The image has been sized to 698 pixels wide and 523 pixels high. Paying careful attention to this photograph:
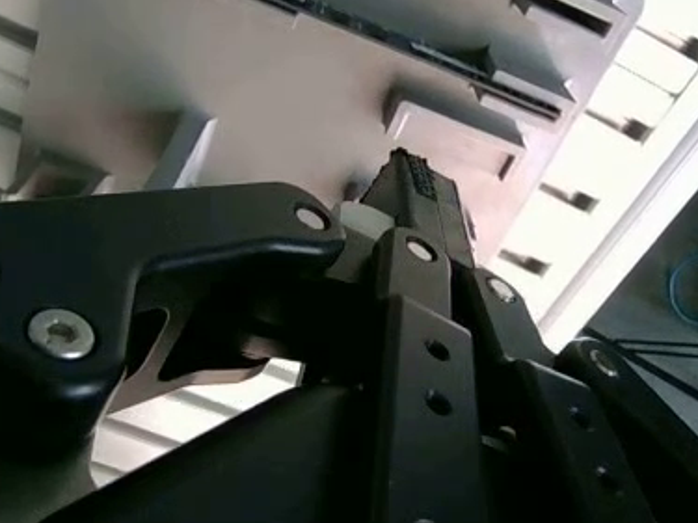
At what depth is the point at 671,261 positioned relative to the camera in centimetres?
134.3

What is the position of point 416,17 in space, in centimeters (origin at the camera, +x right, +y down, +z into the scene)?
(2.6, -9.5, 28.5)

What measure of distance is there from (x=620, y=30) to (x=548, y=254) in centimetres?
10.9

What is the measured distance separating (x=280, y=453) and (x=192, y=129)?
24.0 cm

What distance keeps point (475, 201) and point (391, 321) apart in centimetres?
23.6

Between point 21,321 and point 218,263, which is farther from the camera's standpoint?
point 218,263

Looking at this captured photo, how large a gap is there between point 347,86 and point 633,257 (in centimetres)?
16.1

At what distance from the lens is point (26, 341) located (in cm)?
7.4

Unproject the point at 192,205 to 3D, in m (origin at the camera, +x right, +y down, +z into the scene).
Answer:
(-0.023, -0.008, 0.107)

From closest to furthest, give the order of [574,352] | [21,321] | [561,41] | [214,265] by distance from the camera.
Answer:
[21,321], [214,265], [574,352], [561,41]

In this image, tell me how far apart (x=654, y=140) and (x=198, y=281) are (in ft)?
0.889

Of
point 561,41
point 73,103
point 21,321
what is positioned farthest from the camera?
point 73,103

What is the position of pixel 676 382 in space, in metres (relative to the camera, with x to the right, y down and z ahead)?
(0.540, 0.199, 1.208)

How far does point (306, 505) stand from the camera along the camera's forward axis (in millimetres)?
74

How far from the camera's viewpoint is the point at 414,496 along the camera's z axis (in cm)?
7.2

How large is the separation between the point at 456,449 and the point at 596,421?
2.7 centimetres

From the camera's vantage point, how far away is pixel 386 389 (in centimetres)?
8.6

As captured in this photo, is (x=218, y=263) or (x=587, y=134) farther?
(x=587, y=134)

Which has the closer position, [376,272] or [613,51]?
[376,272]

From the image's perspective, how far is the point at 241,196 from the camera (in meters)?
0.115

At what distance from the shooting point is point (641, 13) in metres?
0.285

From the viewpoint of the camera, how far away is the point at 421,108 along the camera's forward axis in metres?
0.292

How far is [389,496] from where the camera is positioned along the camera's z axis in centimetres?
7.0
